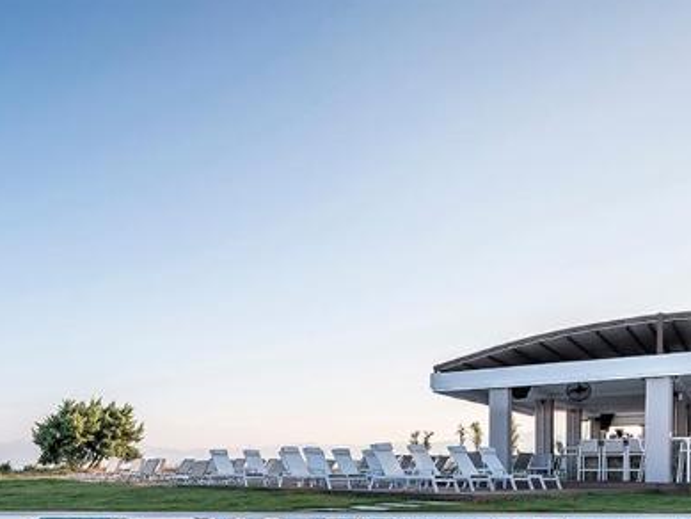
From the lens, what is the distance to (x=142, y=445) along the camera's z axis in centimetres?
4092

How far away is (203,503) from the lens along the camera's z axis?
14.6 meters

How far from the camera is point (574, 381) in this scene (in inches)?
753

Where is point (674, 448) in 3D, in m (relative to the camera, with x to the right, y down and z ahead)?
(6.65, 4.04, 19.17)

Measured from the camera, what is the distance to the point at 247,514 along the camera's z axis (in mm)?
13066

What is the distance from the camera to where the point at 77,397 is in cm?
3891

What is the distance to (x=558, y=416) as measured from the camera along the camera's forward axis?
31.9 metres

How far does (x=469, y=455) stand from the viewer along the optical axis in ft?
60.2

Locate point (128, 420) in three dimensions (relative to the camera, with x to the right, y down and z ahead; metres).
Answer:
(-10.77, 7.99, 40.30)

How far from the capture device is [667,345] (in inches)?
911

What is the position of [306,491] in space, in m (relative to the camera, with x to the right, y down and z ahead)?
(-0.84, 4.87, 17.53)

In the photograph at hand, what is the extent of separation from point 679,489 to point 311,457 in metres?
6.86

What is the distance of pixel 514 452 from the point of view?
21.7m
